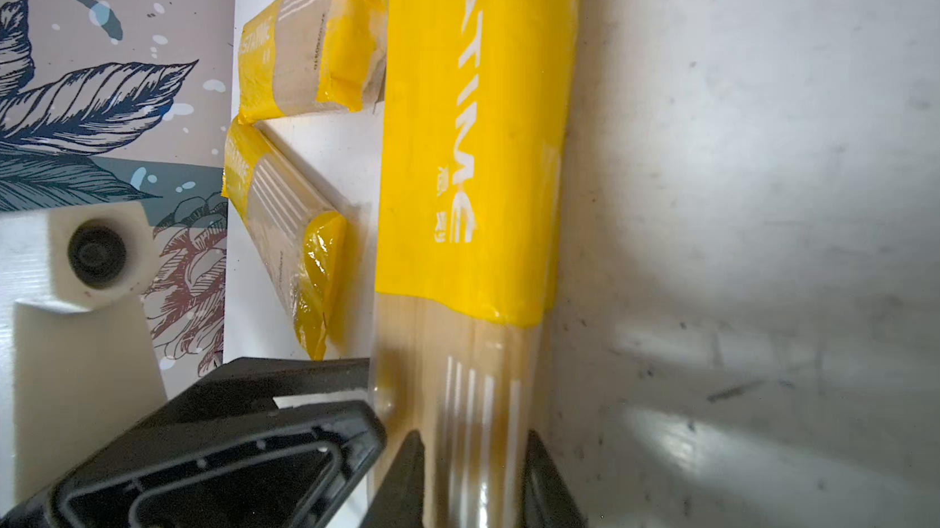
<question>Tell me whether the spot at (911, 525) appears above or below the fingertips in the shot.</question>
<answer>In the shot, the spot at (911, 525) is below the fingertips.</answer>
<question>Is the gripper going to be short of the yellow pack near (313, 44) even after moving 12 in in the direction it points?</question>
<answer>no</answer>
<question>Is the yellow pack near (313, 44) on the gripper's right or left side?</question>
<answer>In the photo, the yellow pack near (313, 44) is found to the left of the gripper.</answer>
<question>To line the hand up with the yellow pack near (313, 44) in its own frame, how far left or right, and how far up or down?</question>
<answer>The alignment correction needed for the yellow pack near (313, 44) in gripper coordinates is 3.1 in to the left and 3.2 in up.</answer>
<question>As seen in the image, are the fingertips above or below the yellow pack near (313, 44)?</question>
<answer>The fingertips appear below the yellow pack near (313, 44) in the image.</answer>
